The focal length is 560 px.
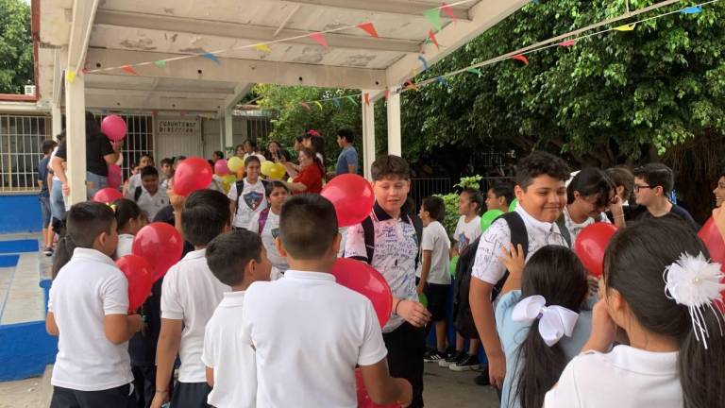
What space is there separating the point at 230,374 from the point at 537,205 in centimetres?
132

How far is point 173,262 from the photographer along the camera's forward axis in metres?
2.89

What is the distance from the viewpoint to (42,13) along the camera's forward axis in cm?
497

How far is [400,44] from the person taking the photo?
18.6 feet

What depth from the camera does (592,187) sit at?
9.29 feet

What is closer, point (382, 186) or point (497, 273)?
point (497, 273)

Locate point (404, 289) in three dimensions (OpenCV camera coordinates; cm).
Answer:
(20, 40, 262)

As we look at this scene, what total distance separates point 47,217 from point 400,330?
8.43 m

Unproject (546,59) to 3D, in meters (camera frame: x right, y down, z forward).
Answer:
(2.94, -2.32, 8.95)

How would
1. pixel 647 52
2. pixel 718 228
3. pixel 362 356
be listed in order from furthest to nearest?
pixel 647 52 > pixel 718 228 > pixel 362 356

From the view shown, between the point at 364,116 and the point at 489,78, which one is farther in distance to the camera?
the point at 489,78

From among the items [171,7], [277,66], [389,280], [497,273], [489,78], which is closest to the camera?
[497,273]

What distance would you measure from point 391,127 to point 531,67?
3838 mm

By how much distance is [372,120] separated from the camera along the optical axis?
22.6ft

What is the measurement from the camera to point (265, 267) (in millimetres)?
2117

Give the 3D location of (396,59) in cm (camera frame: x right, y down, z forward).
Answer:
(38, -159, 612)

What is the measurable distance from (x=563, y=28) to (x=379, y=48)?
425 cm

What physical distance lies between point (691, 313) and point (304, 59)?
5.42m

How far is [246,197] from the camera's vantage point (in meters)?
5.30

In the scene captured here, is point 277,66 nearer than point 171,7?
No

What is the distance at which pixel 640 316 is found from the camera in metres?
1.09

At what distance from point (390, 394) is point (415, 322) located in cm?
53

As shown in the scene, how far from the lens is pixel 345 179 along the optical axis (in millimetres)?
2523
